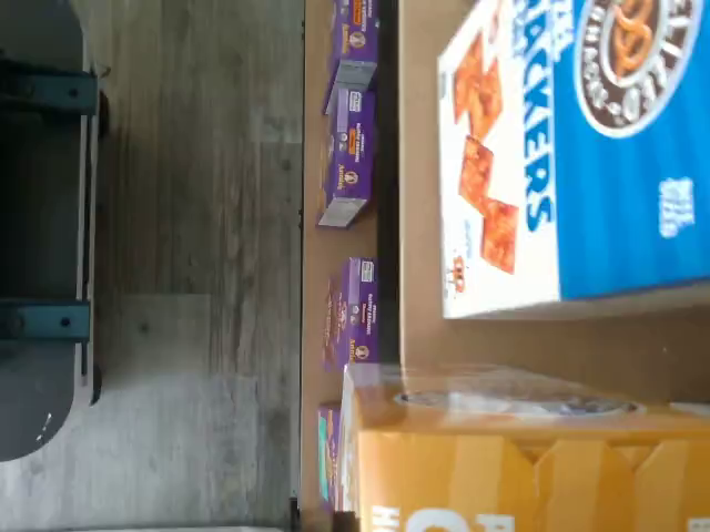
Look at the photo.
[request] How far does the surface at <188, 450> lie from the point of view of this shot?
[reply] ~39.2 in
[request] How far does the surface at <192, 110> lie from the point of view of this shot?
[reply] ~41.8 in
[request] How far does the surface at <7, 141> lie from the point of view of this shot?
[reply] ~27.5 in
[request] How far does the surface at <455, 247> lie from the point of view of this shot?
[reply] ~12.7 in
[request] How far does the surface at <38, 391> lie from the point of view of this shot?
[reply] ~26.4 in
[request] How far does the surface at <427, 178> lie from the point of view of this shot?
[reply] ~13.9 in
